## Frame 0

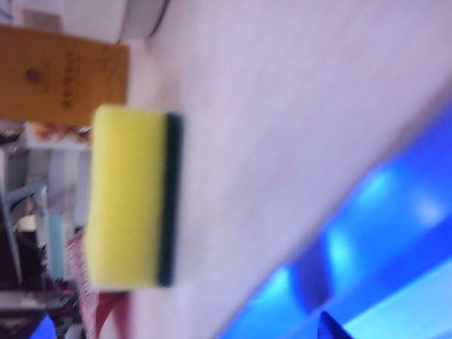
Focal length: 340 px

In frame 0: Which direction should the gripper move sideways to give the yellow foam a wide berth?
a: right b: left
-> a
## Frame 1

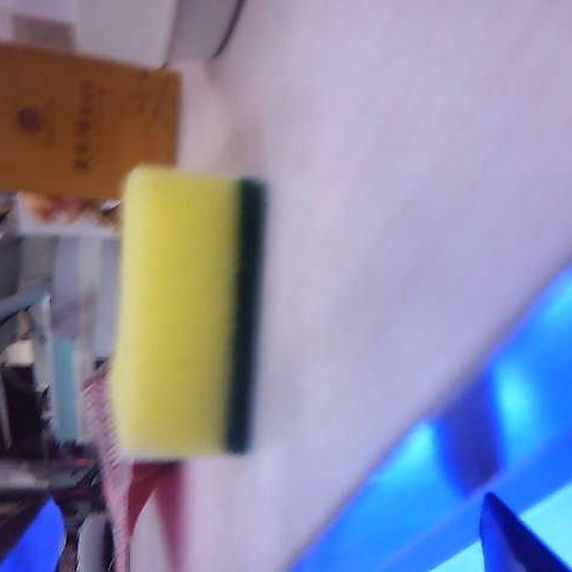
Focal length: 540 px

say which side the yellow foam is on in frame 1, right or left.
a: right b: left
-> b
